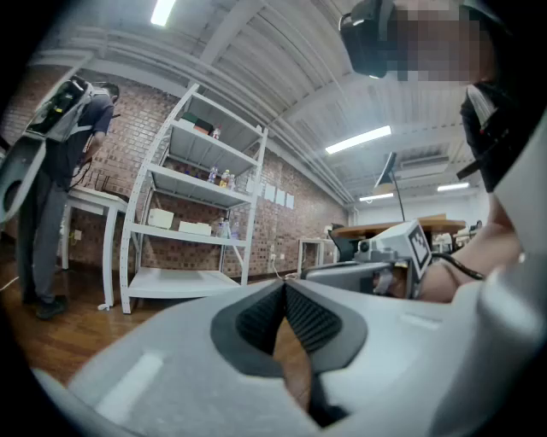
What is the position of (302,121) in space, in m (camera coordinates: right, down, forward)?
(0.505, -1.842, 2.121)

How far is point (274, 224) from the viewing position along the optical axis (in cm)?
220.3

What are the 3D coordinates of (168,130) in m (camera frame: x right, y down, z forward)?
(-1.314, -1.065, 1.116)

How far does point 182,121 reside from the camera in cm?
78.2

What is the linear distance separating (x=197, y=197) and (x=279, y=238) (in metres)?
1.478

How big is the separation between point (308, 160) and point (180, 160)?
2.437 metres

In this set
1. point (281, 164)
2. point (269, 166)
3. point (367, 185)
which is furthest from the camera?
point (367, 185)

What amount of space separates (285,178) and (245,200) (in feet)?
4.961

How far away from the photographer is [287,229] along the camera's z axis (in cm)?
242.5

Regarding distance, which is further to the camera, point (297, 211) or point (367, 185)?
point (367, 185)

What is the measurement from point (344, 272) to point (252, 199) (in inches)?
46.07

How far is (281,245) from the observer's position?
7.482 ft

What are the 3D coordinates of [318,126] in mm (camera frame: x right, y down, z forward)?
(825, -1796, 2182)

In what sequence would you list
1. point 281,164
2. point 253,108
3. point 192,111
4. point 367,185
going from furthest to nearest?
1. point 367,185
2. point 281,164
3. point 253,108
4. point 192,111

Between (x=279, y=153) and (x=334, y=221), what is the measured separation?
285.6cm

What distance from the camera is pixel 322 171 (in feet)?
9.601

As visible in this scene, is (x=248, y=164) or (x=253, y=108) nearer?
(x=248, y=164)

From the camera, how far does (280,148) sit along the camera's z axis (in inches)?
98.20

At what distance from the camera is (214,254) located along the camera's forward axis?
1461 mm

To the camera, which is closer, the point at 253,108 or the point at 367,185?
the point at 253,108

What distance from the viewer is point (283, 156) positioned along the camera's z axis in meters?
2.513

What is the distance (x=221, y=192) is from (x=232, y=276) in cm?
116.0

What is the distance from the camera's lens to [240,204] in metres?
1.398
